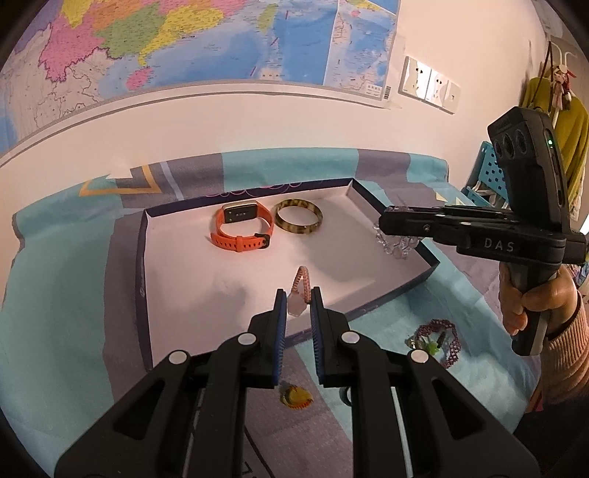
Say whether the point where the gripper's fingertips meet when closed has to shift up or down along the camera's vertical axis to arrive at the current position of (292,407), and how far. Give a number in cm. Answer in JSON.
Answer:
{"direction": "down", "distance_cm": 8.8}

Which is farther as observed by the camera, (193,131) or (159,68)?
(193,131)

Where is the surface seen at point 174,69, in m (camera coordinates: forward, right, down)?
(0.201, -0.159, -0.219)

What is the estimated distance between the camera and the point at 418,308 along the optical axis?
210 millimetres

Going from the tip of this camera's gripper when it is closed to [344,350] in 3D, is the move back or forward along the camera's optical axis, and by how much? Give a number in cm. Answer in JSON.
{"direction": "back", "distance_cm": 5.7}

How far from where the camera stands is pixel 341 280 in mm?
226

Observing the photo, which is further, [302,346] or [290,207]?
[290,207]

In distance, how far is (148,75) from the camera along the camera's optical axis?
0.620 feet

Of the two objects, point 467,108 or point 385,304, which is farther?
point 467,108

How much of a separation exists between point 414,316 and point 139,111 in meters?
0.421

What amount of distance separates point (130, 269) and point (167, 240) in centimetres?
5.6

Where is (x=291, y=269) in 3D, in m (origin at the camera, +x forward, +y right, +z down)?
(0.227, -0.005, 0.032)

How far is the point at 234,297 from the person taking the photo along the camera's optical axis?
0.193m

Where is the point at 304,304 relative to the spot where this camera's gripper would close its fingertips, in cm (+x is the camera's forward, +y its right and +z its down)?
(0.0, 0.5, 0.5)

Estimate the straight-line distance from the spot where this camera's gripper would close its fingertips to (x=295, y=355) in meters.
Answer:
0.069

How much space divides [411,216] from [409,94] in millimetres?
390

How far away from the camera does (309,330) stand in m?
0.152

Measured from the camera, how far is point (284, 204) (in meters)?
0.298

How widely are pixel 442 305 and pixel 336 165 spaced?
0.965 feet

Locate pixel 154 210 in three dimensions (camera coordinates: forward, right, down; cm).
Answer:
(22.5, -16.6, -3.1)

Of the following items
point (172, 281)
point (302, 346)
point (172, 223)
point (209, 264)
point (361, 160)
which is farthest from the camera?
point (361, 160)

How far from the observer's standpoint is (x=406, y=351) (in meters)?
0.173

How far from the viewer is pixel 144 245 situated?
19.5 cm

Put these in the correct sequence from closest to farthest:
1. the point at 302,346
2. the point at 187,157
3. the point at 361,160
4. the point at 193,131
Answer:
the point at 302,346 → the point at 193,131 → the point at 187,157 → the point at 361,160

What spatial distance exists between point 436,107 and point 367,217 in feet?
1.300

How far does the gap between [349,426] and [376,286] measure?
145 millimetres

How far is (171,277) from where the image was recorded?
0.637ft
